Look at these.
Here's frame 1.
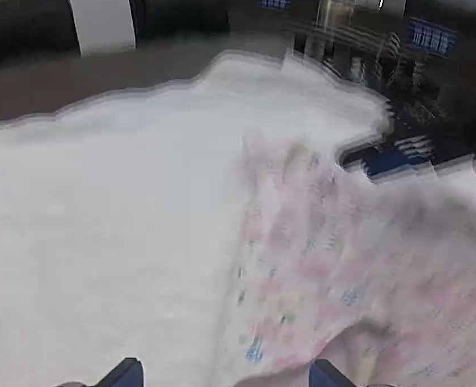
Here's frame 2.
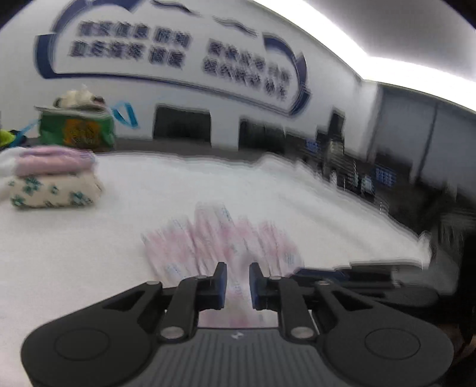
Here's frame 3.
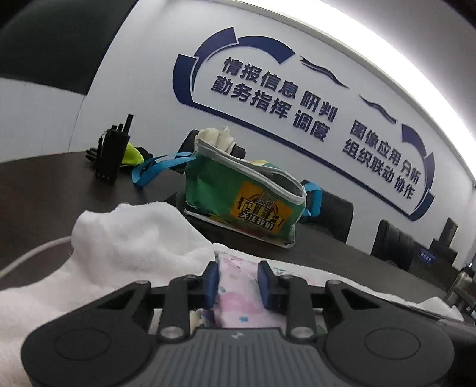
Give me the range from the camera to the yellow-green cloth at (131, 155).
Around 537 mm
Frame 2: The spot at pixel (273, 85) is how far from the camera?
Around 2802 mm
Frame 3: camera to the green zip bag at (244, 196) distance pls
Around 466 mm
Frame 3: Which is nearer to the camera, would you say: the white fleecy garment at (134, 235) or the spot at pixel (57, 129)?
The white fleecy garment at (134, 235)
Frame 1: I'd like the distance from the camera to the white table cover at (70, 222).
Around 320 mm
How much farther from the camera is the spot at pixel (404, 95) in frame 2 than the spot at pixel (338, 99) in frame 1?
2184 mm
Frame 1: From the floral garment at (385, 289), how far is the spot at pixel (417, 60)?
Around 802 mm
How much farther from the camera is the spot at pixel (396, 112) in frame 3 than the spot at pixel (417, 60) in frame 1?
1189 mm
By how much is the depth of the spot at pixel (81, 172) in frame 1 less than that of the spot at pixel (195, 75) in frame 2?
1856 mm
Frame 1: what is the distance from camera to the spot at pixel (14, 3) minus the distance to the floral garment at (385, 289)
Around 1018 mm
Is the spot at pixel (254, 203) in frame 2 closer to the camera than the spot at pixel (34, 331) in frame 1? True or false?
False
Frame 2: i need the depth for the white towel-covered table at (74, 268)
Around 187 mm
